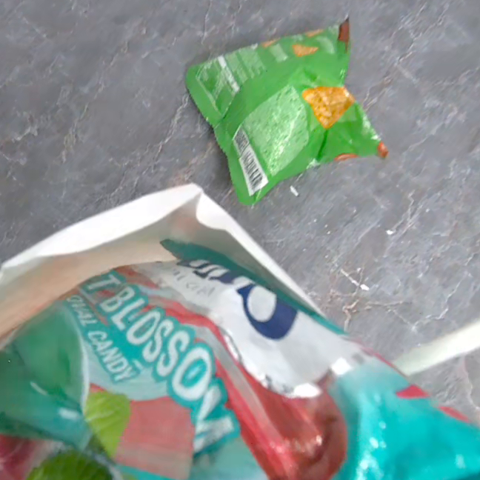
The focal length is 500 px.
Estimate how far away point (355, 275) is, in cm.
39.2
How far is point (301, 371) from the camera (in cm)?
9.5
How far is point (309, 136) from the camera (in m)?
0.371
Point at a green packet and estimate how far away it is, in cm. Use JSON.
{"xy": [287, 119], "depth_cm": 35.4}
